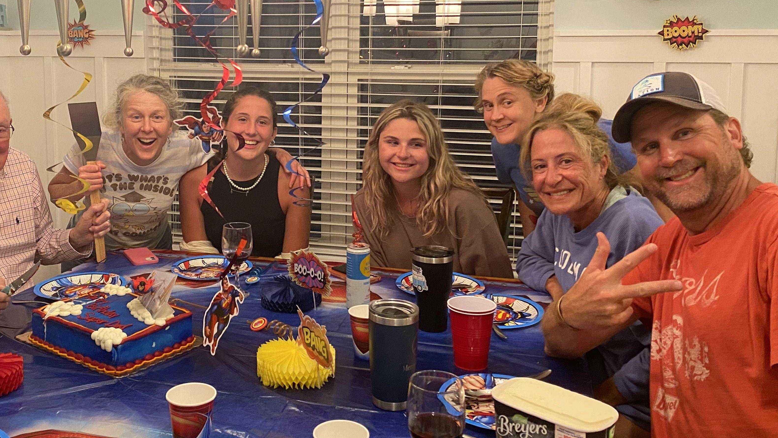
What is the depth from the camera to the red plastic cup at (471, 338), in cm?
153.3
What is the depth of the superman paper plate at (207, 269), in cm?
221.7
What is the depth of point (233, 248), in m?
1.764
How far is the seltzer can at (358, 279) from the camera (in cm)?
185.5
